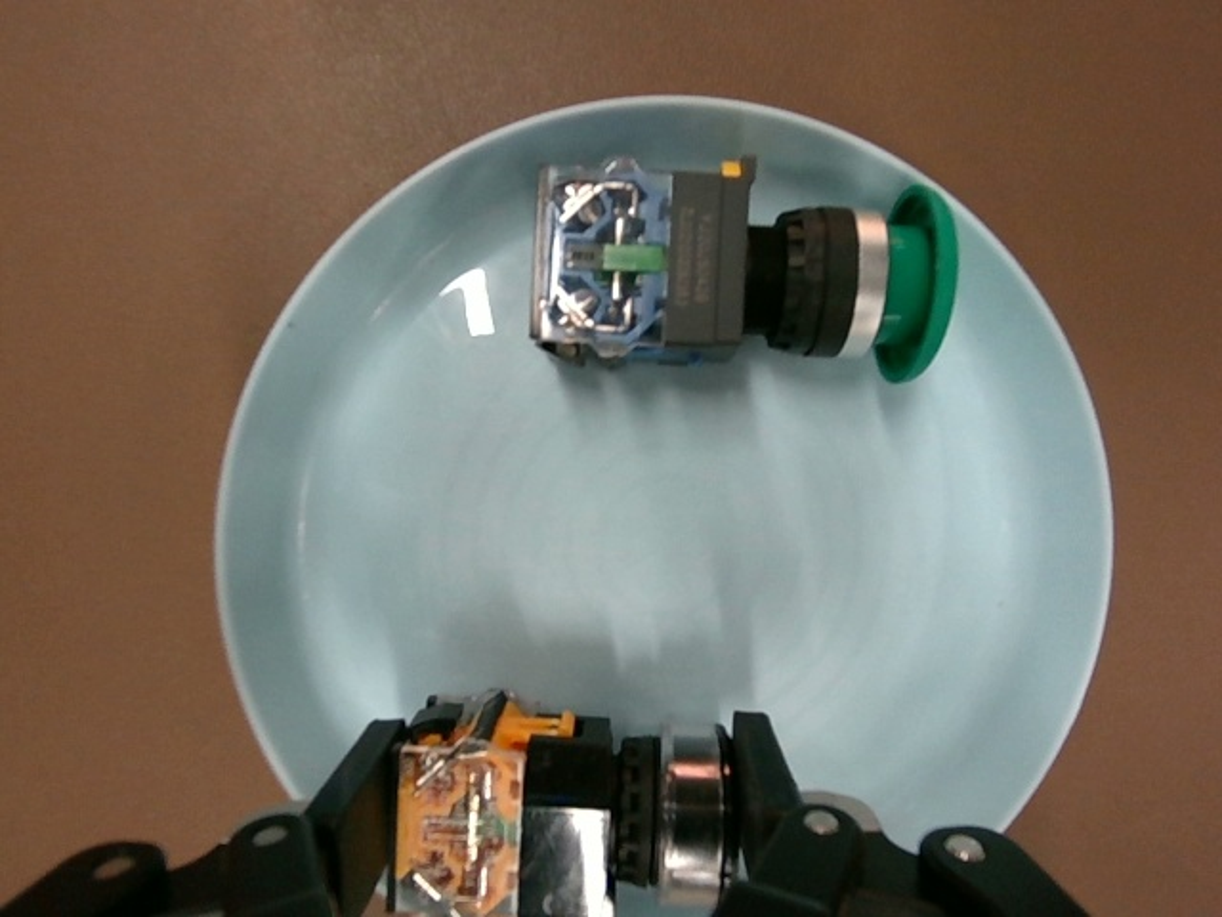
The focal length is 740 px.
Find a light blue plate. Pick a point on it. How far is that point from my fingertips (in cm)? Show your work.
Where the fingertips would meet: pixel (571, 746), depth: about 16.4 cm
Light blue plate: pixel (812, 543), depth: about 16.6 cm
Forward = object depth - fingertip depth = 16.6 - 16.4 = 0.2 cm
Right of the fingertips: about 5.4 cm
Down from the fingertips: about -4.5 cm
Total distance = sqrt(forward^2 + right^2 + down^2) = sqrt(0.2^2 + 5.4^2 + (-4.5)^2) = 7.0 cm
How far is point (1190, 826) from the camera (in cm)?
17.5
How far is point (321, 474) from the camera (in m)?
0.16
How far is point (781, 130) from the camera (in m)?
0.14
